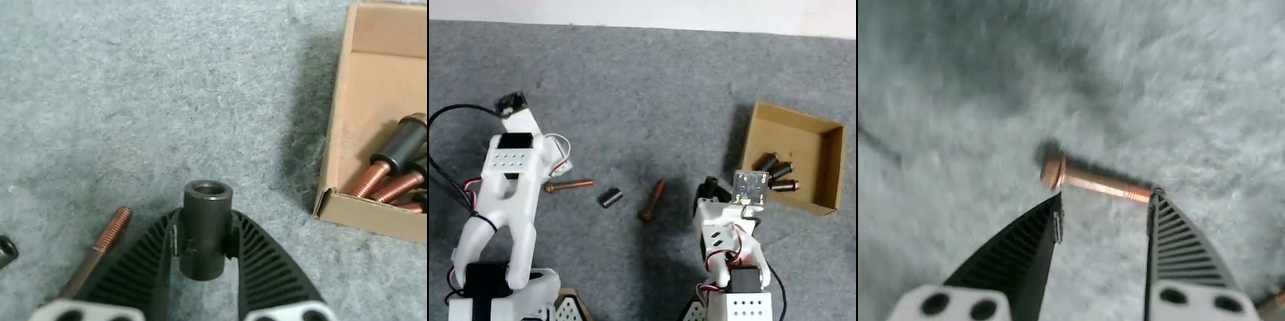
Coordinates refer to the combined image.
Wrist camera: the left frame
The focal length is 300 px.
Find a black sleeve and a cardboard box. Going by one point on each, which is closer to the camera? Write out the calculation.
Black sleeve: pixel (207, 224), depth ≈ 11.9 cm
Cardboard box: pixel (380, 87), depth ≈ 21.3 cm
Depths: 11.9 < 21.3
Closer: black sleeve
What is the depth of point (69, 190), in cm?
19.5
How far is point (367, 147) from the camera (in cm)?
18.9
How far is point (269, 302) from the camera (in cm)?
8.0
